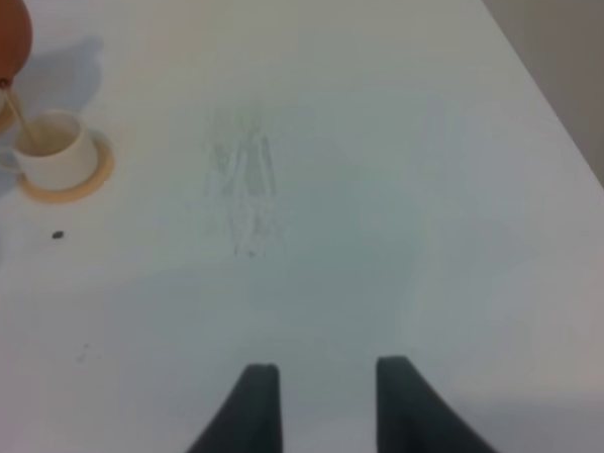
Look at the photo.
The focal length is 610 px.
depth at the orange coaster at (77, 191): 47.0 centimetres.
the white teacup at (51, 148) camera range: 48.2 centimetres.
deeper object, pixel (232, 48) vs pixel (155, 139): Pixel (232, 48).
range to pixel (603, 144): 57.9 centimetres.
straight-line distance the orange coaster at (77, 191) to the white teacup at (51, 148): 4.4 centimetres.
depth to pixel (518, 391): 36.7 centimetres.
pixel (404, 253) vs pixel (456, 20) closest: Pixel (404, 253).
